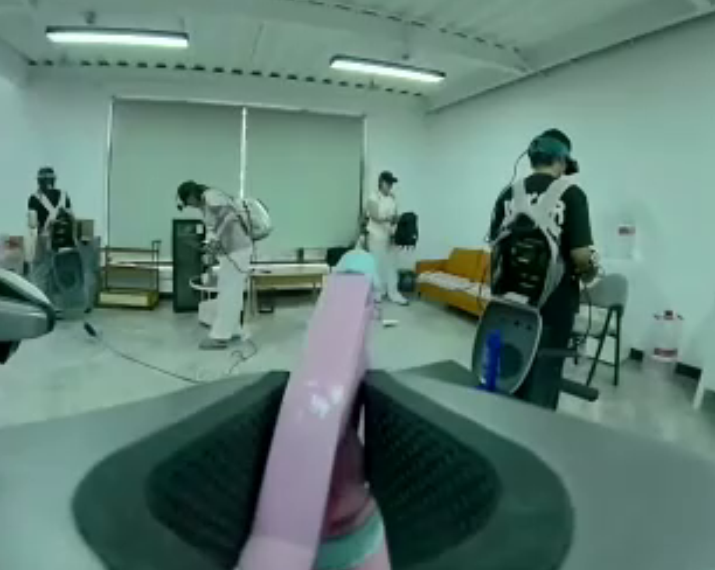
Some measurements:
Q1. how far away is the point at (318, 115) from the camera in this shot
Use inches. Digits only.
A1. 181.4

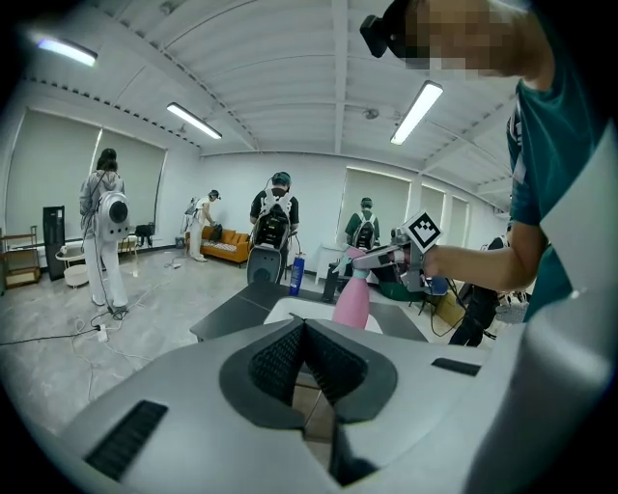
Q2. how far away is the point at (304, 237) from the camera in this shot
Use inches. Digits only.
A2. 131.9

